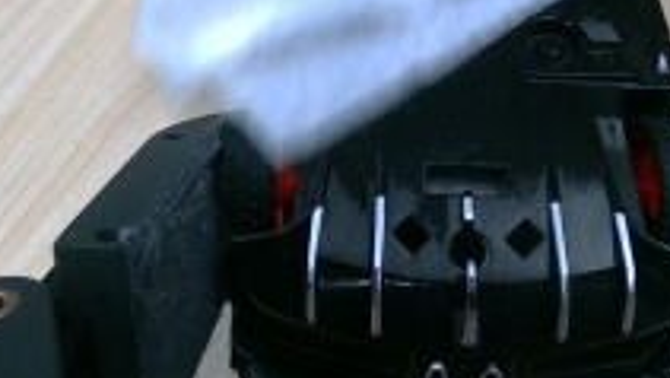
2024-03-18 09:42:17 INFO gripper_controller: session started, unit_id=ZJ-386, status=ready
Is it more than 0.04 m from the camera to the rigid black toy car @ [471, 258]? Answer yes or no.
yes
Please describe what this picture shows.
The picture shows a glossy black plastic object with silver strips and red parts at its sides, resembling a toy car, with a blurry white cloth or wipe above it, a dark gripper part at the left and a pale wooden surface beneath.
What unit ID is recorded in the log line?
The recorded unit ID is ZJ-386.
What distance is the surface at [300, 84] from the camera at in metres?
0.091 m
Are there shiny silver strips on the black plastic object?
Yes, the black plastic object has several shiny silver strips.
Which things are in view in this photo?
A black plastic object resembling a toy car, a white cloth or wipe, a dark gripper part and a pale wooden surface are in view.
